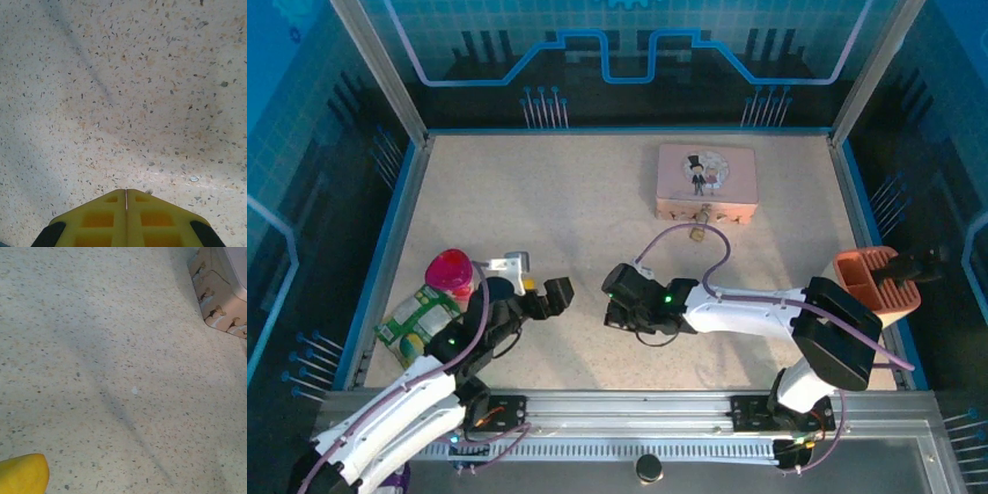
1. Figure out whether the pink picture tin located at (241, 293) lies left or right of the hand.
Right
2. How far does the hand have to reach forward to get level with the pink picture tin located at (241, 293)? Roughly is fine. Don't use digits.
Twelve inches
